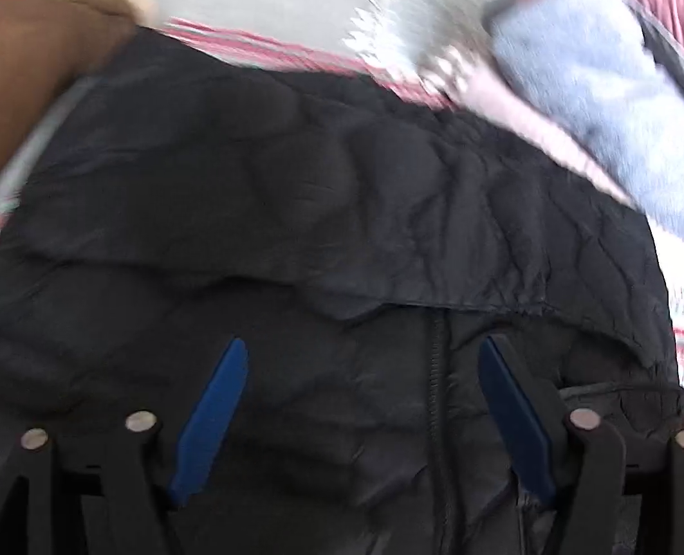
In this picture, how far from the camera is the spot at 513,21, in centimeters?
It's 38.1 centimeters away.
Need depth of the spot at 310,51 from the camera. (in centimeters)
About 43.3 centimeters from the camera.
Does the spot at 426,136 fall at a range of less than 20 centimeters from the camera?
No.
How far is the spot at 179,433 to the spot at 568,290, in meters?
Best guess: 0.310 meters.
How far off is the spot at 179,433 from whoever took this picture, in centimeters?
The camera is 7.2 centimeters from the spot at 179,433.
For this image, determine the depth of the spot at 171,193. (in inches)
8.8 inches or so.
